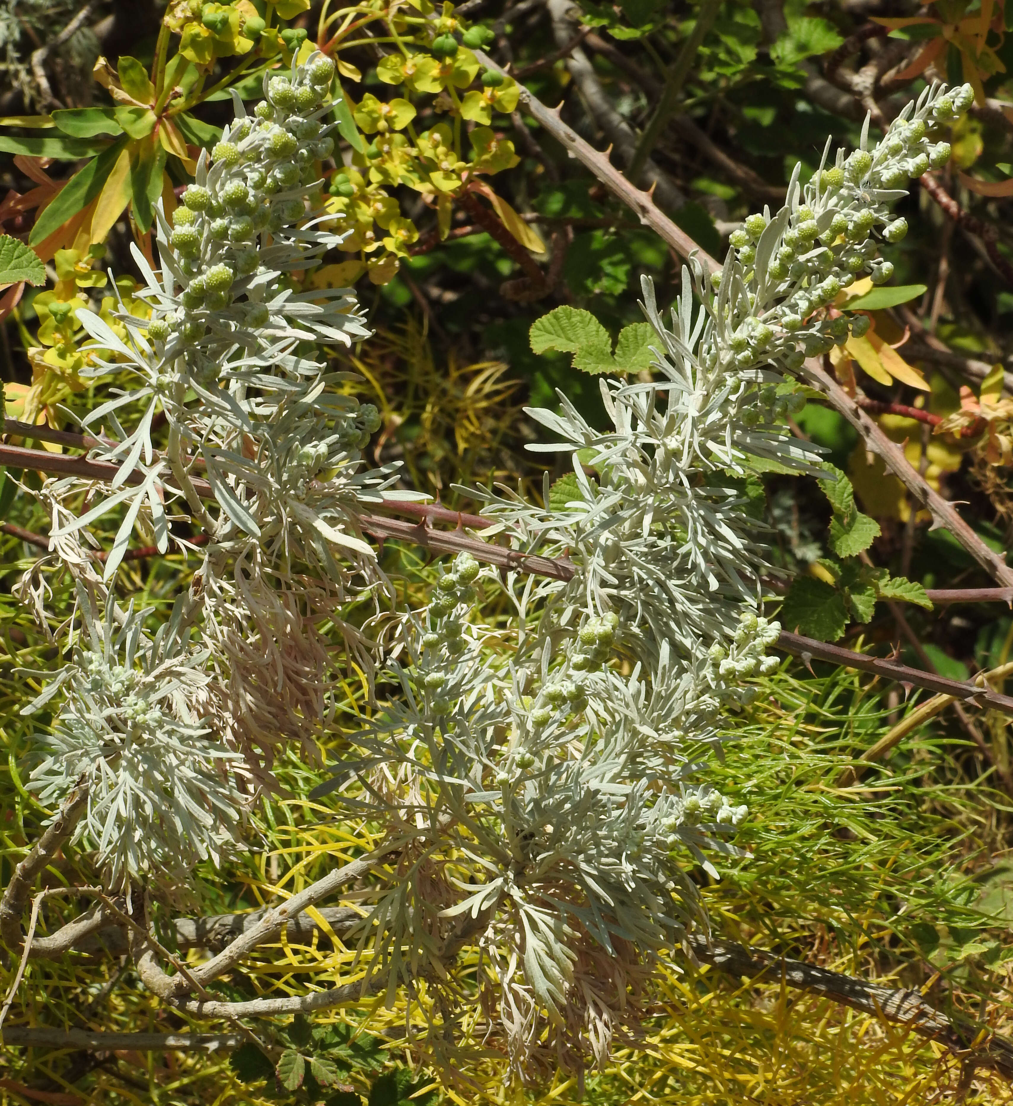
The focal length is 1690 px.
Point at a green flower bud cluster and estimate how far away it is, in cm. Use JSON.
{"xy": [248, 203], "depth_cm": 60.7}
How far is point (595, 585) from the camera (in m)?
0.690
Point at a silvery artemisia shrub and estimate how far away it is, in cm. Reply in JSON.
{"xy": [527, 698], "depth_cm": 69.5}
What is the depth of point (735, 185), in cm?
118.7
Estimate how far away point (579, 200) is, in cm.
105.7
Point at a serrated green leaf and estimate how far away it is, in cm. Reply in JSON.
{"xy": [570, 333], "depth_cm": 88.7}
